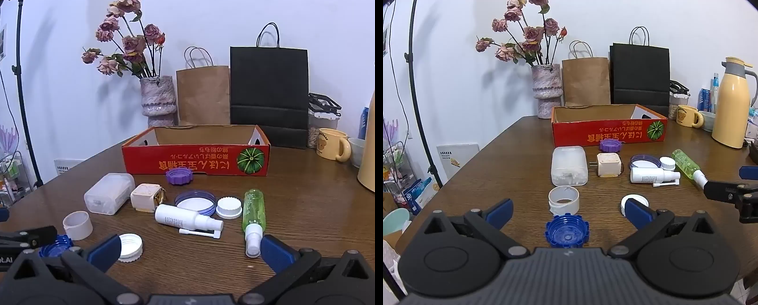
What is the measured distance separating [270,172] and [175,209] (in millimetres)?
277

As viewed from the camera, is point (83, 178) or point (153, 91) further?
point (153, 91)

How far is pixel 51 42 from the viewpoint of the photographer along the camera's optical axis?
1.01 meters

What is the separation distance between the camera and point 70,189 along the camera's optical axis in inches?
17.57

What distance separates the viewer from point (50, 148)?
1284 millimetres

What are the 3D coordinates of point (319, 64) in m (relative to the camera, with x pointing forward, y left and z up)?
(0.624, -0.471, 0.343)

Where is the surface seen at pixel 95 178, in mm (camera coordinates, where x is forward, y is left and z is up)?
(499, 232, -61)

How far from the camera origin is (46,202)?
393 mm

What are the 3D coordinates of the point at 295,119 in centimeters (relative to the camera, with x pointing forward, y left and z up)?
(61.6, -34.1, 11.4)

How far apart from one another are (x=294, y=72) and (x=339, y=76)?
23.0cm

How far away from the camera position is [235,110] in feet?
2.25

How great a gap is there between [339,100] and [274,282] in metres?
0.83

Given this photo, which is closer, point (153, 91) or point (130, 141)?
point (130, 141)

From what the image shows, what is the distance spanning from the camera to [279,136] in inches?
25.64

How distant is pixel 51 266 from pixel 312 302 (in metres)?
0.09

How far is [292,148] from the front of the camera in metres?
0.64

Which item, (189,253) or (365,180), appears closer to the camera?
(189,253)

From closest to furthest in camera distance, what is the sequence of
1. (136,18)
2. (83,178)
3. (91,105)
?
(83,178) → (136,18) → (91,105)

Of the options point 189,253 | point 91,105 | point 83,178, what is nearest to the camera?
point 189,253

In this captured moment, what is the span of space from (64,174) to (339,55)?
1013mm

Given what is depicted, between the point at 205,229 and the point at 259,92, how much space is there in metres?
0.52

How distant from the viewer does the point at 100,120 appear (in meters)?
1.05

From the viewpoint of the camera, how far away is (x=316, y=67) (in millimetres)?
633
